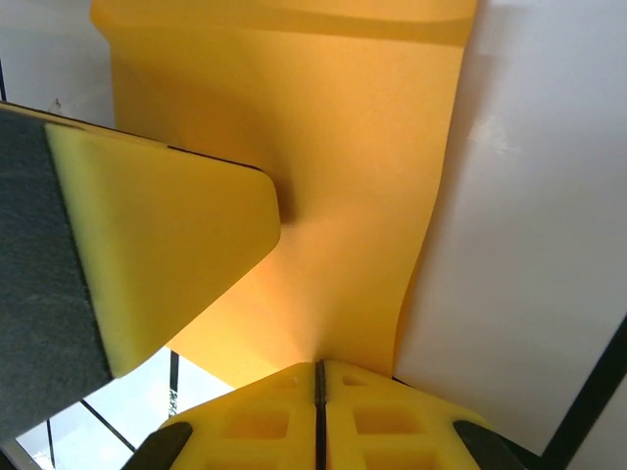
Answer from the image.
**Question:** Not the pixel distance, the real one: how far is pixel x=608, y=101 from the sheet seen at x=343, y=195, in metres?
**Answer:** Straight line: 0.04 metres.

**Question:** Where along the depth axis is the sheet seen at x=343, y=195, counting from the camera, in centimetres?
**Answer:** Close to 8 centimetres.

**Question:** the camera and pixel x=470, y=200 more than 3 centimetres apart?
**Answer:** yes

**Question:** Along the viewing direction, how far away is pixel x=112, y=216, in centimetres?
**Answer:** It's roughly 5 centimetres from the lens.

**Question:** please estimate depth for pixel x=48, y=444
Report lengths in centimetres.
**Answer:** Close to 22 centimetres.

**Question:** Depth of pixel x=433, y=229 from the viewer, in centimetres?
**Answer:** It's 7 centimetres away.

